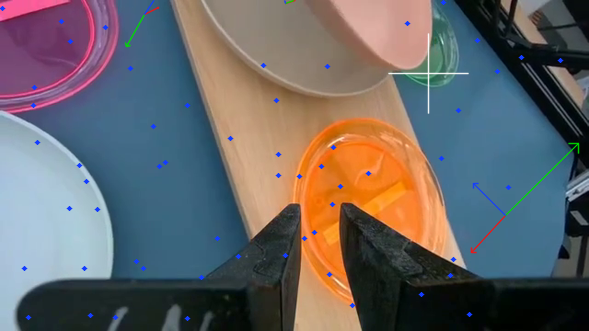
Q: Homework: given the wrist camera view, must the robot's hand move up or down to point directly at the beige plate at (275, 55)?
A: up
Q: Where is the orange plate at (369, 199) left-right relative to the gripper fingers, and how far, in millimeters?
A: right: 53
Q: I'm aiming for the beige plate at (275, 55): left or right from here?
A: left
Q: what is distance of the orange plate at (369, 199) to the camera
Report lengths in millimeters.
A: 261
